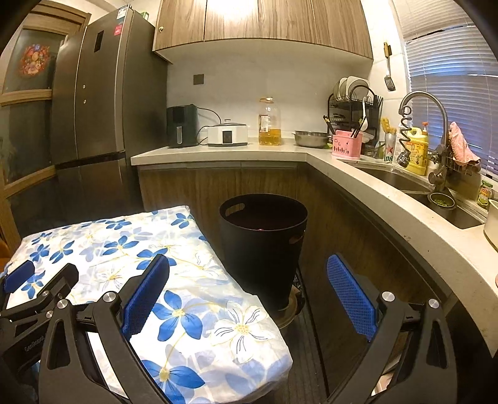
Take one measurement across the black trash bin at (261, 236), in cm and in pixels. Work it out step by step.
True span ≈ 19.1 cm
Opposite edges: (222, 241), (298, 258)
Apparent span = √((298 − 222)² + (258 − 241)²) = 78 px
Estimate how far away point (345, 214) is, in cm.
56.4
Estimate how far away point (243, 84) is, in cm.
128.3
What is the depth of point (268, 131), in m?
1.208
